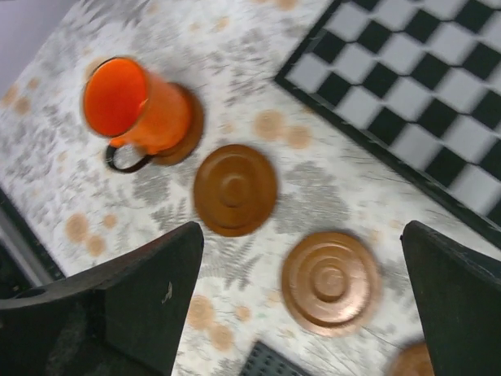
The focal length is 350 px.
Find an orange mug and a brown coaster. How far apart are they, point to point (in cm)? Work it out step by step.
Orange mug: at (153, 128), depth ≈ 38.1 cm
Brown coaster: at (330, 276), depth ≈ 37.7 cm
Offset in the image plane ≈ 25.0 cm
Depth offset = 38.1 - 37.7 = 0.4 cm
Distance = √(offset in the image plane² + depth offset²) = √(25.0² + 0.4²) = 25.0 cm
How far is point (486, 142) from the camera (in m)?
0.339
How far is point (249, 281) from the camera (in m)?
0.406
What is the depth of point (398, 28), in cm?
37.4
